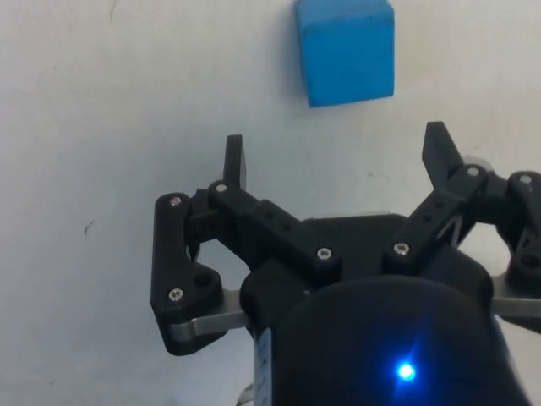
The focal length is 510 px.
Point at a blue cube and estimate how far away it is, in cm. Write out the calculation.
Pixel: (347, 35)
Endpoints: (301, 53), (393, 53)
Span in pixels = 393 − 301 = 92 px
Real span ≈ 5.0 cm
Distance from the camera = focal length × real span / span in pixels = 510 × 5.0 / 92 = 27.7 cm
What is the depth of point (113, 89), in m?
0.343
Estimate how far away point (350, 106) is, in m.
0.357
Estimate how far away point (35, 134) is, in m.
0.360
